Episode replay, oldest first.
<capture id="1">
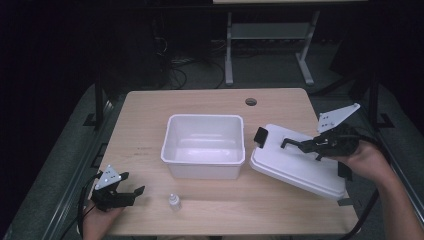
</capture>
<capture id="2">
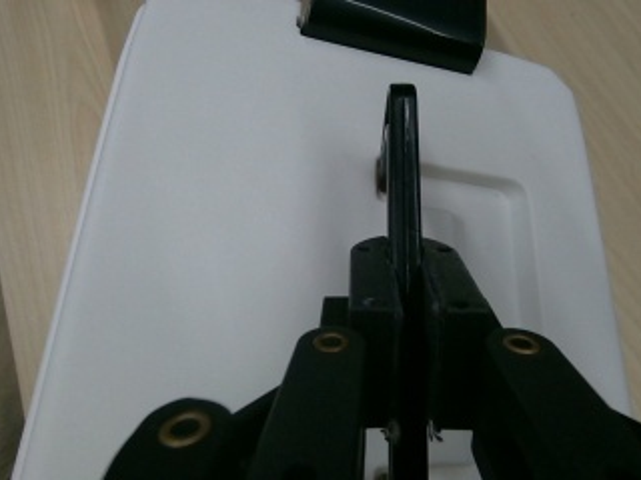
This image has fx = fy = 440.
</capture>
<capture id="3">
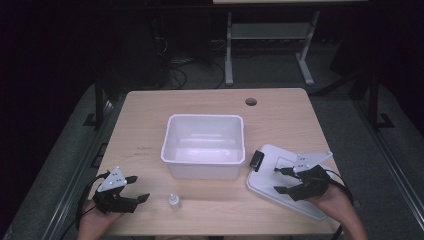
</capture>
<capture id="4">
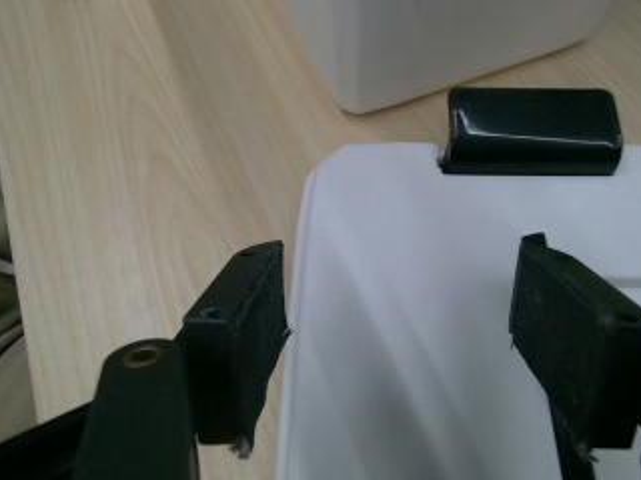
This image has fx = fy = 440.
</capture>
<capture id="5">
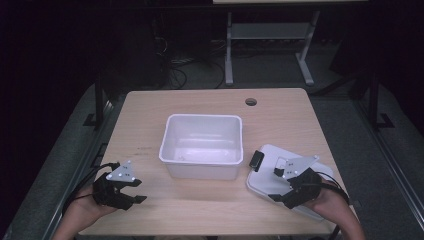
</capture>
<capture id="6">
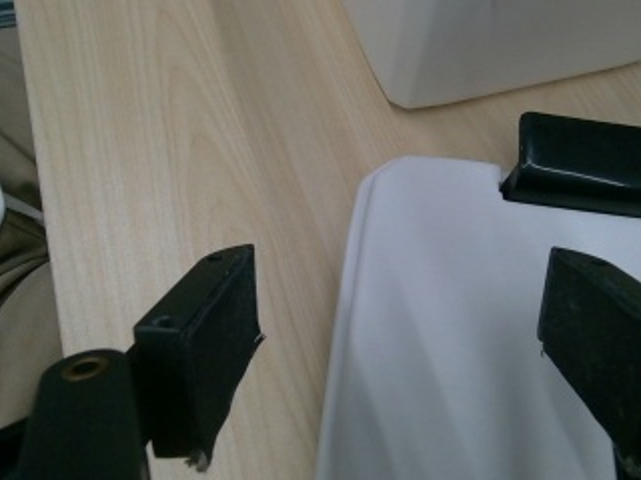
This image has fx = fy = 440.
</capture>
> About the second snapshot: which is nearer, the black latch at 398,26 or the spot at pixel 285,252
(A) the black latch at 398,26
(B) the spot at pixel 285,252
(B) the spot at pixel 285,252
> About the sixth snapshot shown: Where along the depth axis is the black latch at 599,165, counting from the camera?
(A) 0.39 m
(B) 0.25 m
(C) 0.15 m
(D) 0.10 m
(C) 0.15 m
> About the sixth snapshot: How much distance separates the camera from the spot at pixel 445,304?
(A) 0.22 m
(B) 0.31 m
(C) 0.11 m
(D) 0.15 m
(D) 0.15 m
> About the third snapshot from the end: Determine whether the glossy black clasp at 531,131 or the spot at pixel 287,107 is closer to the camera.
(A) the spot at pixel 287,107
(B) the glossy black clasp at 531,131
(B) the glossy black clasp at 531,131
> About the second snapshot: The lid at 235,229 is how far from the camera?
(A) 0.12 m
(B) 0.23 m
(A) 0.12 m
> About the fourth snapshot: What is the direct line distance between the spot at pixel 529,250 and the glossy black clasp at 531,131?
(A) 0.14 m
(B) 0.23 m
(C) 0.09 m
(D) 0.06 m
(C) 0.09 m
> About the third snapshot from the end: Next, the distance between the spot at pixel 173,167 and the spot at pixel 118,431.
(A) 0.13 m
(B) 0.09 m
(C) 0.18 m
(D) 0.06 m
(C) 0.18 m
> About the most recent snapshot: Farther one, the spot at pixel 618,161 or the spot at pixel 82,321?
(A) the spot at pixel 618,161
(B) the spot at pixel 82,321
(B) the spot at pixel 82,321
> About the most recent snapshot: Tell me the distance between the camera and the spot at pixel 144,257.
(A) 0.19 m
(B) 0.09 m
(A) 0.19 m
